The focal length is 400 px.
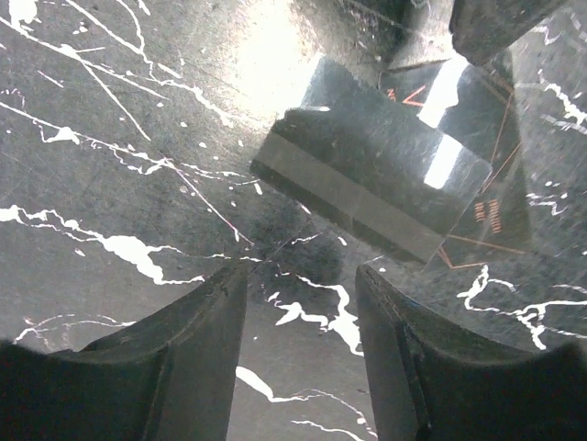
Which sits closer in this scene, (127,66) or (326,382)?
(127,66)

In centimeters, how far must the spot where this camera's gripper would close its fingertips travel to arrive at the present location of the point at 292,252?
2.0

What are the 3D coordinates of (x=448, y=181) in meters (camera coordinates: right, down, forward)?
(0.065, -0.016, 0.164)

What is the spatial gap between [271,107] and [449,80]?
0.236 feet

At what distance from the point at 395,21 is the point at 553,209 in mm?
105

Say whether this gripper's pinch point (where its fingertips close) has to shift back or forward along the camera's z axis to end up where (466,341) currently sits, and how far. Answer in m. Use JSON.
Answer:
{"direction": "back", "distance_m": 0.074}

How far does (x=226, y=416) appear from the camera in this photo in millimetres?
113

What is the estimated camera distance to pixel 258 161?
6.33 inches

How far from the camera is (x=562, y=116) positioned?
161 mm

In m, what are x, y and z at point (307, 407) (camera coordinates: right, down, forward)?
(0.007, 0.087, 0.183)

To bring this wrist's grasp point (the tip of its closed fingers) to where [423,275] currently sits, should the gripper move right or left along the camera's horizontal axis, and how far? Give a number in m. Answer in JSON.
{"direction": "right", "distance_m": 0.055}

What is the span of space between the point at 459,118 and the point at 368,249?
0.214 ft

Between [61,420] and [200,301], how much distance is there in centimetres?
5.9

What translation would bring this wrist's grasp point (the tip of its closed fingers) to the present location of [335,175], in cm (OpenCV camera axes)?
(1.5, -3.8, 1.3)

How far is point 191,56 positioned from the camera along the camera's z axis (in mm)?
152

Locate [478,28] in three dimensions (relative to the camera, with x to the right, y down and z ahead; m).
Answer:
(0.046, -0.047, 0.096)

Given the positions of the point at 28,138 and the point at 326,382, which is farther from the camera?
the point at 326,382

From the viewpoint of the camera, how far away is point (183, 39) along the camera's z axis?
151mm

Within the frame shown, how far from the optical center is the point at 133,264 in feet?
0.548

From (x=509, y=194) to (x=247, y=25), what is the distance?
12.7 cm

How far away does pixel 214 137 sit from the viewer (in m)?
0.158

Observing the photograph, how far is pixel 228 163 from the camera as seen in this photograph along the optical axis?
0.160 meters

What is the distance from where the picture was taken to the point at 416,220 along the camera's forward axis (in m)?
0.167

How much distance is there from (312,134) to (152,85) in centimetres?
6.4
